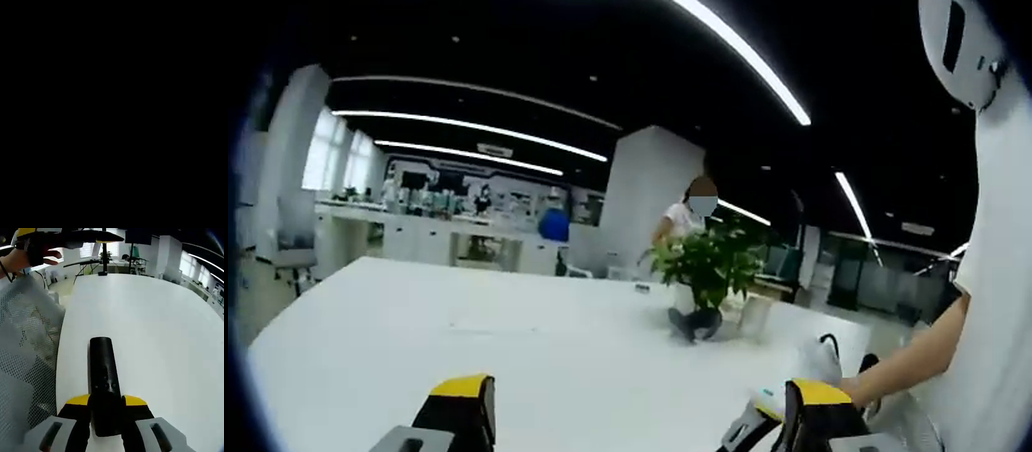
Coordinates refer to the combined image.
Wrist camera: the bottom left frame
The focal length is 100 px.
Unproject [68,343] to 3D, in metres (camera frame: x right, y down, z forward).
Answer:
(-0.087, 0.006, 0.183)

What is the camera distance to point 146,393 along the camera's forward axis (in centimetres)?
13.1

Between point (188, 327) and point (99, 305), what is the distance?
285 mm

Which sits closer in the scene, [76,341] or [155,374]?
[155,374]

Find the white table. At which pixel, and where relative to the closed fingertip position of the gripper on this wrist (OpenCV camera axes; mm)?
(165, 344), offset (116, -55, 69)

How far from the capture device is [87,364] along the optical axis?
0.16 m

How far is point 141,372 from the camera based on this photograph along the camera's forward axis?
0.505ft

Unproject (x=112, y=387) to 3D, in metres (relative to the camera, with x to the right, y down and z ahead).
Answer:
(0.001, 0.060, 0.114)

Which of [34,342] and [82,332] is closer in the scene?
[34,342]

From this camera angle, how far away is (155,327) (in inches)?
8.87

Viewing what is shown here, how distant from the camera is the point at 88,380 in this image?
0.459 feet

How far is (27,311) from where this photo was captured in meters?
0.14

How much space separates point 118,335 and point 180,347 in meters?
0.15

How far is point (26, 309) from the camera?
0.470 ft

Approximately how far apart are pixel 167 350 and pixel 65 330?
0.23 meters

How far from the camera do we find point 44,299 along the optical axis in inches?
7.79

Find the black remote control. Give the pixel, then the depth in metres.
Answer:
(104, 382), 0.118 metres

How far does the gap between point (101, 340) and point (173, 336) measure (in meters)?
0.18

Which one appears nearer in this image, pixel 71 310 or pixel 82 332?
pixel 82 332
